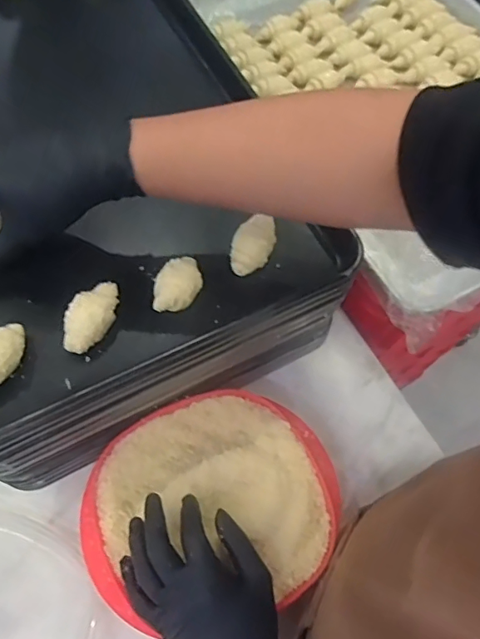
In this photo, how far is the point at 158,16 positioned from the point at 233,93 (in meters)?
0.153

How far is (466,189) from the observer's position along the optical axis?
32.1 centimetres

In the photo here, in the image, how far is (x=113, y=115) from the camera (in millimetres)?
593

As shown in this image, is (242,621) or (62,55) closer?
(242,621)

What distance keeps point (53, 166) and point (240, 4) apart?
615 mm

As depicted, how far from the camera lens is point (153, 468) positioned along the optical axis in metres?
0.496

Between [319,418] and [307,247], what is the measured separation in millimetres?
218

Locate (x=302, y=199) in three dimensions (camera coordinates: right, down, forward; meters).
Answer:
(0.044, -0.085, 0.383)

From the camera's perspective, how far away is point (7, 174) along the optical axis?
376 mm

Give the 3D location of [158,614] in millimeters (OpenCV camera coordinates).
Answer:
(-65, 236, 397)

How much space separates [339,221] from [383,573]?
9.86 inches

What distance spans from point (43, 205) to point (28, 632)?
0.414 metres

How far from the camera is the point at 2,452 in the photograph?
0.390m

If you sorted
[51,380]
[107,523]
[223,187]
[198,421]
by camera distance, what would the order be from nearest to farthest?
[223,187], [51,380], [107,523], [198,421]

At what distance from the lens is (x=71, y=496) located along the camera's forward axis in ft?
1.797

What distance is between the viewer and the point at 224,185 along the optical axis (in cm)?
37.9

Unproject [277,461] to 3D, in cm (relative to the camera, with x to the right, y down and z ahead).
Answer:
(3.6, 14.0, 50.1)

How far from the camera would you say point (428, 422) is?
5.622 ft

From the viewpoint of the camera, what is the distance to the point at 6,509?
20.94 inches

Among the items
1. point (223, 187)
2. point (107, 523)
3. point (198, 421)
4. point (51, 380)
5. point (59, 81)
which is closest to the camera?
point (223, 187)

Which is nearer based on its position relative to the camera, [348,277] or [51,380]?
[51,380]

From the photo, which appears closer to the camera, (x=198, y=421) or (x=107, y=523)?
(x=107, y=523)

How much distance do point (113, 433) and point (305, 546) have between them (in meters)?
0.209
